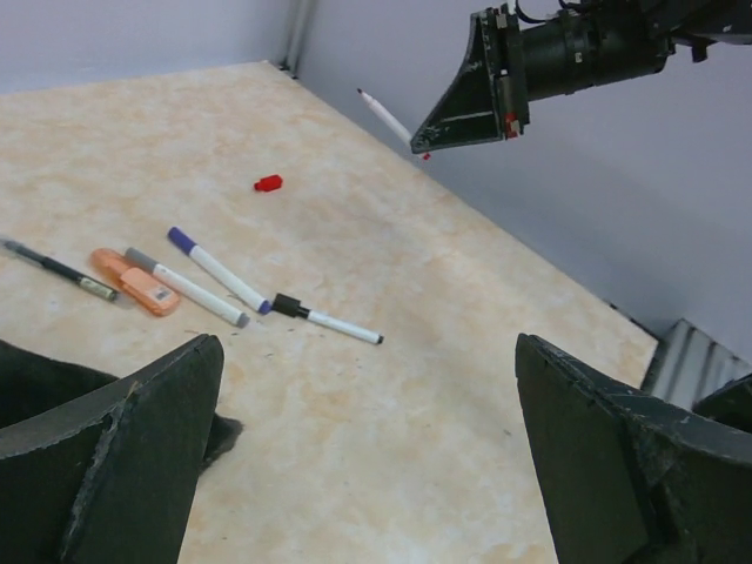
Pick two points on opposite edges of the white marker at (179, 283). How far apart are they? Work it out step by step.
Physical span ≈ 12.3 cm
Opposite edges: (126, 252), (247, 323)
Span in the image = √((247 − 126)² + (323 − 252)²) = 140 px
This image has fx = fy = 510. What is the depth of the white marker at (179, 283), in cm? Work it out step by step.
Distance = focal length × physical span ÷ span in the image = 510 × 12.3 ÷ 140 = 44.8 cm
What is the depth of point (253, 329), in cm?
43.4
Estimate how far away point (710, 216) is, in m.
0.60
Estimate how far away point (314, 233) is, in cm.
54.9
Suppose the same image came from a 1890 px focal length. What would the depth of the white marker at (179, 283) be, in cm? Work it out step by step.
Distance = focal length × physical span ÷ span in the image = 1890 × 12.3 ÷ 140 = 166.1 cm
